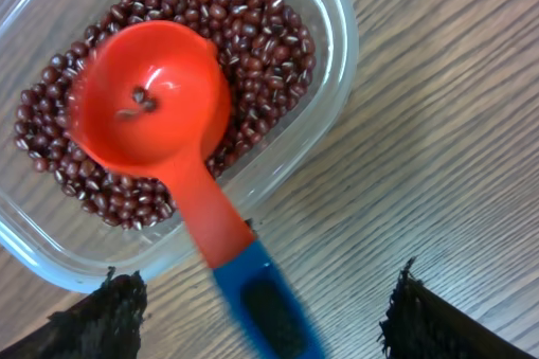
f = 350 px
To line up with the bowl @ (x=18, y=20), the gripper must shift left.
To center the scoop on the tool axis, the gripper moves 5.3 cm left and 1.7 cm up.
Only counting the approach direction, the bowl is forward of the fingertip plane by 13.4 cm.
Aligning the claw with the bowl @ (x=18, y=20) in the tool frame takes 14.2 cm left and 6.8 cm up.
